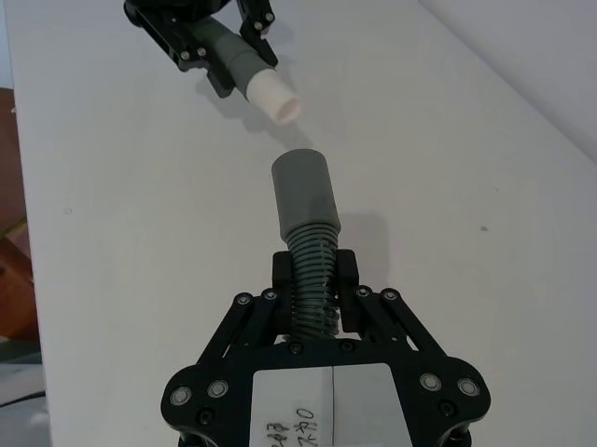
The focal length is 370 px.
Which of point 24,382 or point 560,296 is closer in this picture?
point 560,296

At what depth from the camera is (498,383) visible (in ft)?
0.732

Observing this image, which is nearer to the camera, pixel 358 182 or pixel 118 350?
pixel 118 350

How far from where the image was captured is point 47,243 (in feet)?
0.874

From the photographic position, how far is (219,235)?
272 mm

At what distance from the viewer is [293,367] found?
11.0 centimetres

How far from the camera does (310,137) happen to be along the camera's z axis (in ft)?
1.050

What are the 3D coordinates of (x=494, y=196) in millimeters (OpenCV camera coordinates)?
(156, -22, 292)

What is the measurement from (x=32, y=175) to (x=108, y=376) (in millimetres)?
183

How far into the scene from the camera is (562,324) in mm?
241

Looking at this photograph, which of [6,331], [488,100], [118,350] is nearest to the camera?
[118,350]

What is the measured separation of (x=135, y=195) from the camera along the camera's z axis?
28.9 centimetres

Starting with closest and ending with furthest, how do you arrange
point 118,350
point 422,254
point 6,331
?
point 118,350, point 422,254, point 6,331

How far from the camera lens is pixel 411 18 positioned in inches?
16.28

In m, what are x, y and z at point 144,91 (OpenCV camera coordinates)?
(-0.148, -0.125, 0.346)

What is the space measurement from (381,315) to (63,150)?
0.998ft

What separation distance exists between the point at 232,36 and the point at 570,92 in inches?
12.65

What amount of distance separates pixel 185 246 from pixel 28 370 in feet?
2.226

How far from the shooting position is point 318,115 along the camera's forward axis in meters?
0.333

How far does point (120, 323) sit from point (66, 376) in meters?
0.041

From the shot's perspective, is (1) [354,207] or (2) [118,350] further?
(1) [354,207]

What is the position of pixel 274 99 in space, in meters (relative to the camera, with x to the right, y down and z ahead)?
(-0.015, -0.071, 0.209)

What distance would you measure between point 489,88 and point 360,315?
0.314 m
